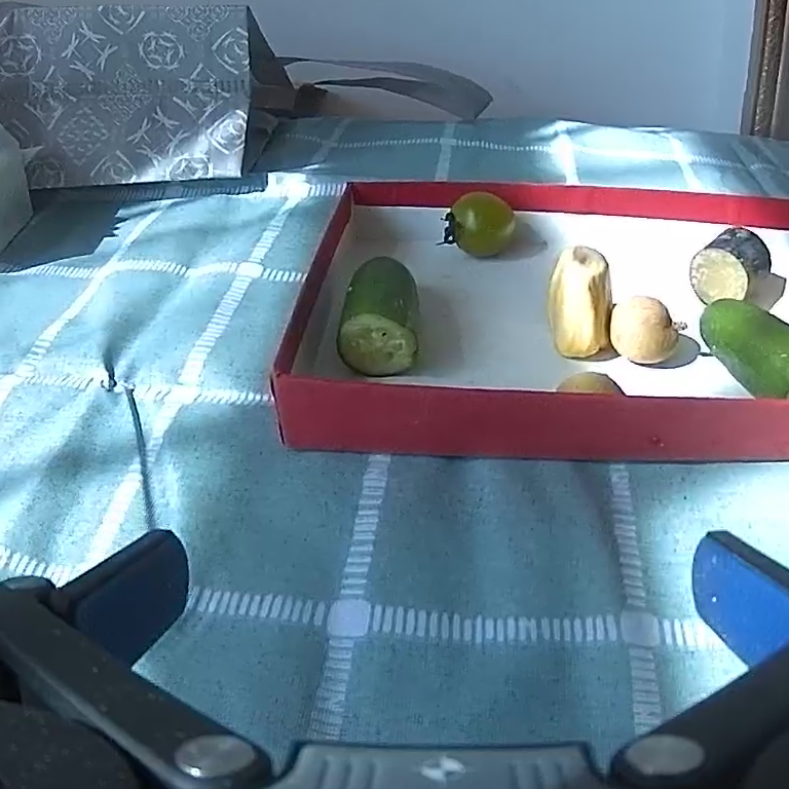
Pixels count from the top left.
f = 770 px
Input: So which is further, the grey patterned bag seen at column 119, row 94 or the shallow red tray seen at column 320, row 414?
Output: The grey patterned bag
